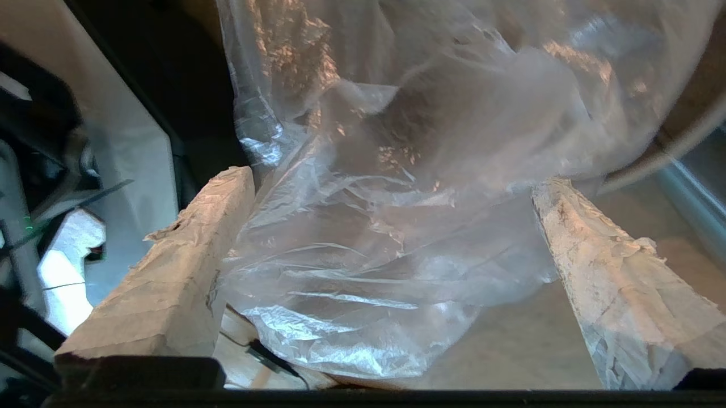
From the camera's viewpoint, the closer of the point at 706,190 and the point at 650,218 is the point at 706,190.
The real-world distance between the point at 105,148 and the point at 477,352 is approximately 74.3cm.
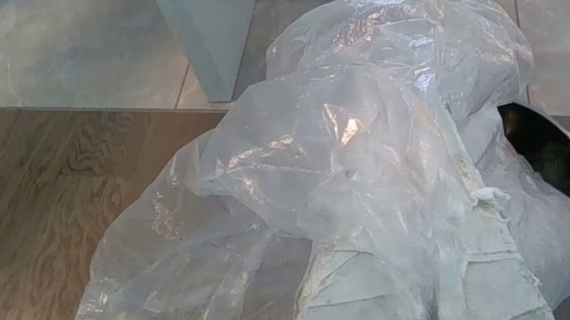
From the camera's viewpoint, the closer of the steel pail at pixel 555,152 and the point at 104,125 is the steel pail at pixel 555,152.
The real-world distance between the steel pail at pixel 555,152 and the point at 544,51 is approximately 47.2cm.
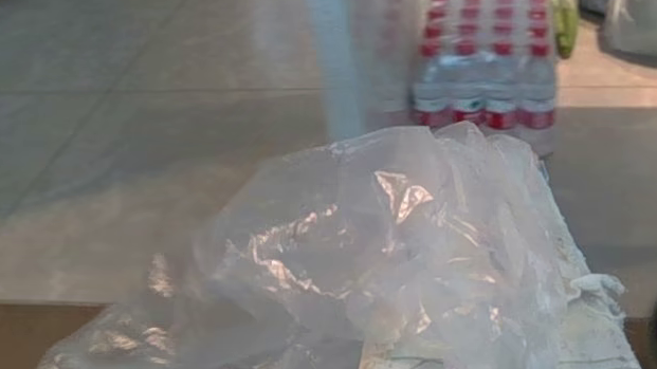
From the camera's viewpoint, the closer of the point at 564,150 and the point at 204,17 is the point at 564,150.
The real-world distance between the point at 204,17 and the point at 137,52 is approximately 21.5cm.
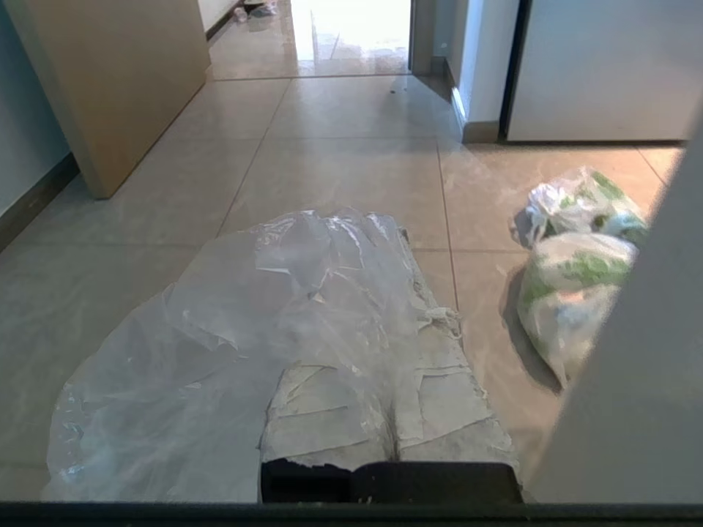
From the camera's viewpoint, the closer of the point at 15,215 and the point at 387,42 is the point at 15,215.
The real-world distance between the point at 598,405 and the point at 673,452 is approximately 12.7cm.
